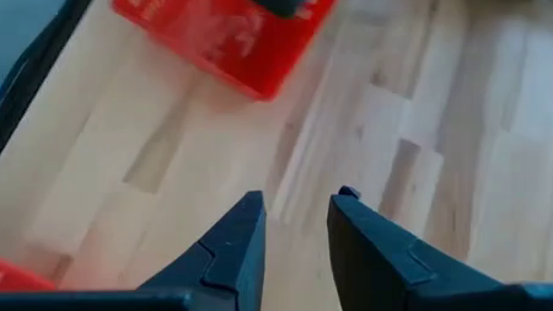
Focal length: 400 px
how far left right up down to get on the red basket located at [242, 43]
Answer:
2.9 centimetres to the left, 0.7 centimetres up
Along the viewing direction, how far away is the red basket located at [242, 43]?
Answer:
37.3 centimetres
